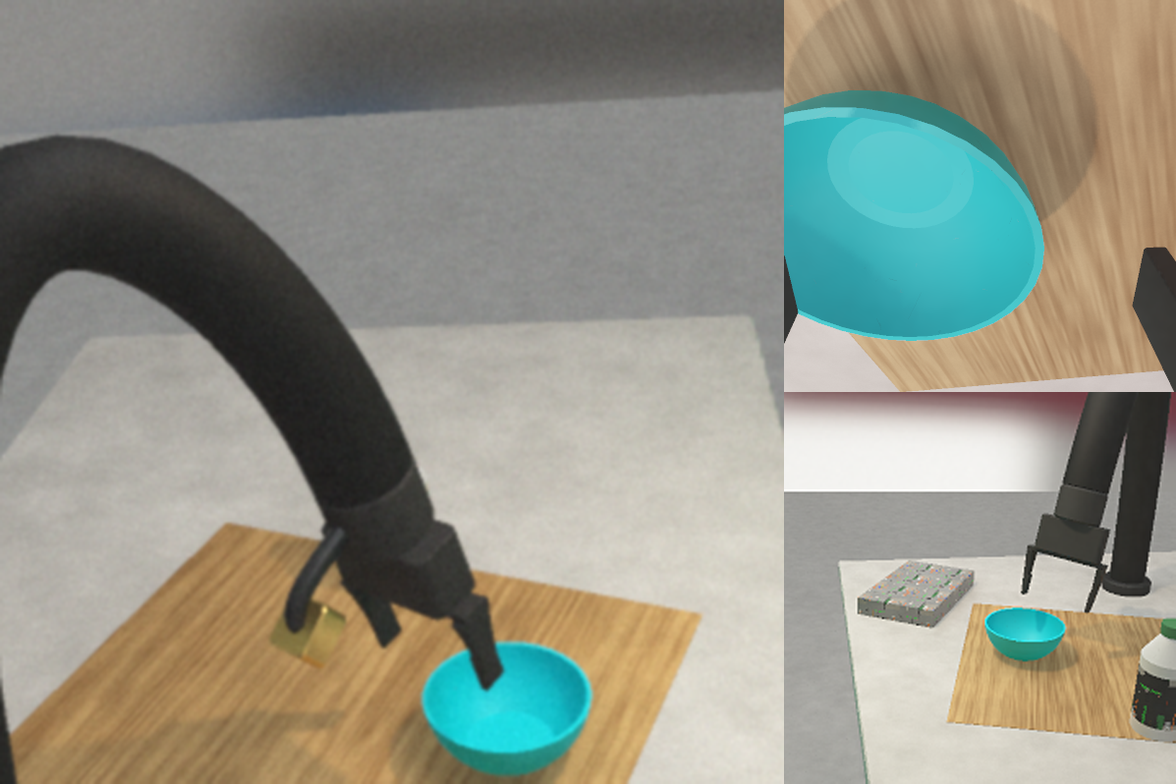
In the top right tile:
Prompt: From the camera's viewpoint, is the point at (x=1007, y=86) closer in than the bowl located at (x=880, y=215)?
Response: Yep.

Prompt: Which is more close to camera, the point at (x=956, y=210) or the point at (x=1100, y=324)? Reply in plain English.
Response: Between the point at (x=956, y=210) and the point at (x=1100, y=324), the one closer to the camera is the point at (x=956, y=210).

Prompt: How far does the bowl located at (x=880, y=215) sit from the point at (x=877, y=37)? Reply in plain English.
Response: A string stretched from the point at (x=877, y=37) to the bowl located at (x=880, y=215) would measure 3.2 in.

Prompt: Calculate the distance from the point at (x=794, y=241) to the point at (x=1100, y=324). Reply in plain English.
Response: distance from the point at (x=794, y=241) to the point at (x=1100, y=324) is roughly 6.7 in

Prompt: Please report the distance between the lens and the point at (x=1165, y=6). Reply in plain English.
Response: The camera is separated from the point at (x=1165, y=6) by 5.5 in.

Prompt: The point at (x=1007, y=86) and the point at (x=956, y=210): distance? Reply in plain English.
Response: The straight-line distance between the point at (x=1007, y=86) and the point at (x=956, y=210) is 2.4 in.

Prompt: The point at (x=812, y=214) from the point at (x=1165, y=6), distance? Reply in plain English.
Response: Between the point at (x=812, y=214) and the point at (x=1165, y=6), the distance is 6.1 in.

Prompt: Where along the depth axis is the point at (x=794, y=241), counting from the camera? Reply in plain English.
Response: The point at (x=794, y=241) is at a depth of 7.4 in.

